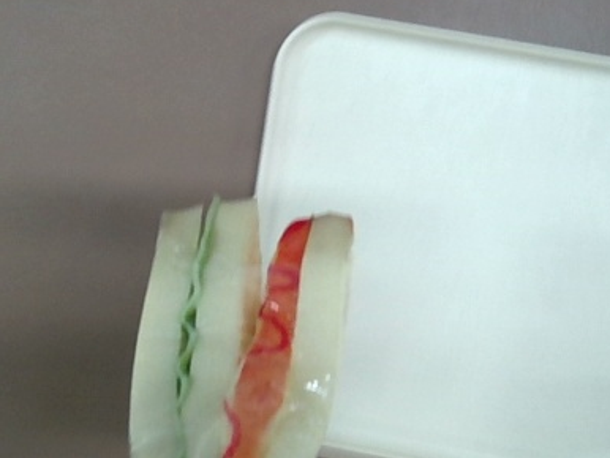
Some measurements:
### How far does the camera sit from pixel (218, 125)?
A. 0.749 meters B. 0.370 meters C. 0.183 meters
B.

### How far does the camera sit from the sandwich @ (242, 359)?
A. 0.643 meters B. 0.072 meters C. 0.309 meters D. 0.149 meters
D.

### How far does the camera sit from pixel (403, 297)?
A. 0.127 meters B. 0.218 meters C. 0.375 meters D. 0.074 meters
C.

